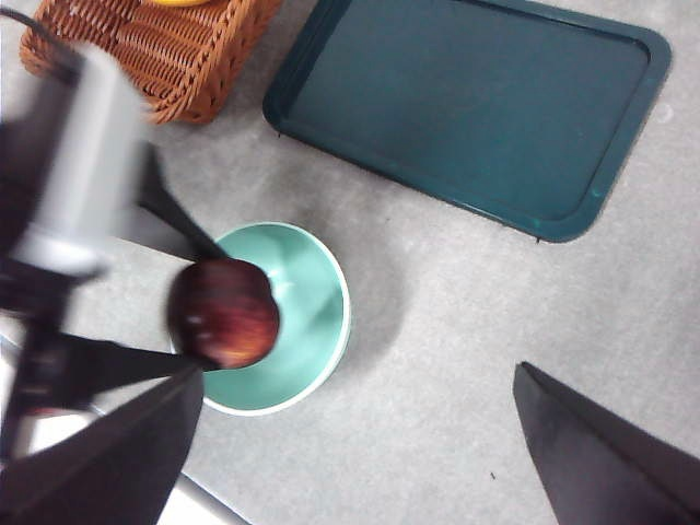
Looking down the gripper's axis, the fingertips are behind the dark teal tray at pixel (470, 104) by 0.275 m.
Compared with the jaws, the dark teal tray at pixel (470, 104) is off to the right.
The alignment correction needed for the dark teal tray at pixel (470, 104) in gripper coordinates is 0.082 m to the right and 0.048 m up.
